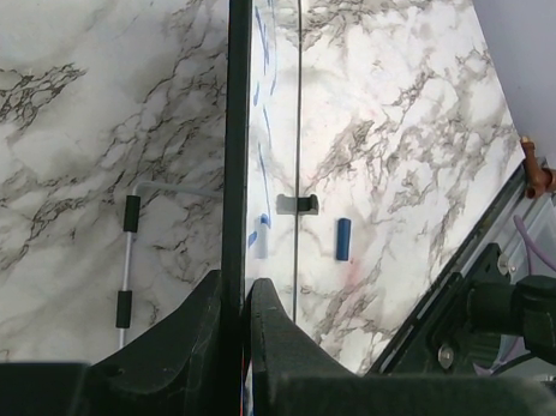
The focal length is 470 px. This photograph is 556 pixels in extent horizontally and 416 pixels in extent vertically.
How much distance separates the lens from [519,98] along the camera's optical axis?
735 millimetres

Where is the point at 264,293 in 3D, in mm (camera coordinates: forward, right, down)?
(124, -4, 23)

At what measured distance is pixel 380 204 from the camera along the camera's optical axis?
0.519 m

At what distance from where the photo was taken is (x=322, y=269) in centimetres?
45.6

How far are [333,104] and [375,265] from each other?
0.174 meters

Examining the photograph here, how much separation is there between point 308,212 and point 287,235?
1.10 inches

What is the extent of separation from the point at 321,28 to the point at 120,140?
249 millimetres

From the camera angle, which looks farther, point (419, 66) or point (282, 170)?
point (419, 66)

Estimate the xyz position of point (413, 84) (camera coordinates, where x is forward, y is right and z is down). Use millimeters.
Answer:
(573, 161, -146)

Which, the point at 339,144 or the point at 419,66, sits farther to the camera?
the point at 419,66

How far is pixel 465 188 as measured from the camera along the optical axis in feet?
2.068

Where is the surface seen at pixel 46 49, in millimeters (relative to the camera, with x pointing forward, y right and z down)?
(310, -155, -106)

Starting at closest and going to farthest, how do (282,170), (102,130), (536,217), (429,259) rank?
1. (102,130)
2. (282,170)
3. (429,259)
4. (536,217)

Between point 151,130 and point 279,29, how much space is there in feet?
0.553

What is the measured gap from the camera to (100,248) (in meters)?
0.321

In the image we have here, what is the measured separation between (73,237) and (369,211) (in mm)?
306

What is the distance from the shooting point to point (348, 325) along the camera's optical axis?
47.4cm

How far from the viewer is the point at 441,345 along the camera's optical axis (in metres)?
0.557

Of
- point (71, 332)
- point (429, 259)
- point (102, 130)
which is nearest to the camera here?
point (71, 332)

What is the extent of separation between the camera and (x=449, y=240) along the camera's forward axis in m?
0.600

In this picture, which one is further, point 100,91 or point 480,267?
point 480,267

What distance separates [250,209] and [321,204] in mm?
342

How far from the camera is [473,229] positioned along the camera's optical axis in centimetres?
63.7
